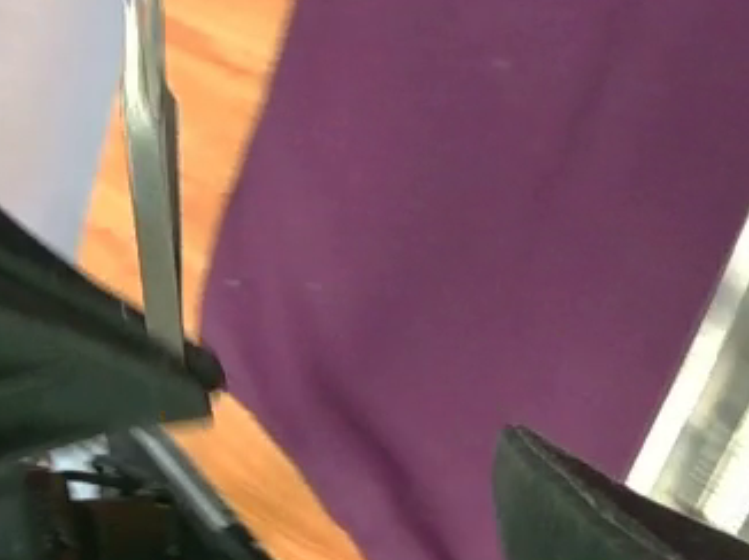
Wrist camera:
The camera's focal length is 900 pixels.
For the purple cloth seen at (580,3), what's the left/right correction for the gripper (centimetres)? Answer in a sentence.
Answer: The lateral offset of the purple cloth from the gripper fingertips is 13.5 cm right.
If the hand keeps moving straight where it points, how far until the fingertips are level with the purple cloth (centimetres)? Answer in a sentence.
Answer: Only counting the approach direction, the purple cloth is forward of the fingertip plane by 26.1 cm.
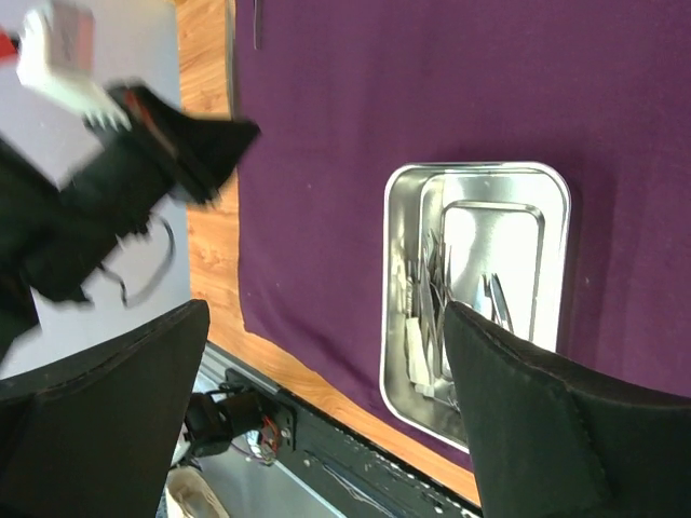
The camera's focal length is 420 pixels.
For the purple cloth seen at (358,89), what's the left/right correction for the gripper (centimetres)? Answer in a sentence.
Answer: The lateral offset of the purple cloth from the gripper fingertips is 2.4 cm right.
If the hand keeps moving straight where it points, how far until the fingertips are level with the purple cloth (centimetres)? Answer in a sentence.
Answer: Only counting the approach direction, the purple cloth is forward of the fingertip plane by 34.5 cm.
